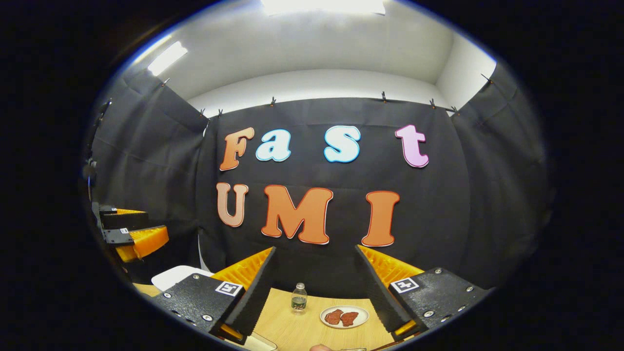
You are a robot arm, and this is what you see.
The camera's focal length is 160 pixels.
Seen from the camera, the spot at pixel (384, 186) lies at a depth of sixty-eight centimetres.
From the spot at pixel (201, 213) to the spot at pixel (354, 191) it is ninety-eight centimetres.
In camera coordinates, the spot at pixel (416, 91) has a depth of one hundred thirty centimetres.
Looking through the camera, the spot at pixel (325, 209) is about seventy-one centimetres away.
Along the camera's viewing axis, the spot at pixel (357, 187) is seventy centimetres out.
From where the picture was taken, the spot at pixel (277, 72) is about one hundred sixty centimetres away.
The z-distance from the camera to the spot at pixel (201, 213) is eighty-four centimetres.
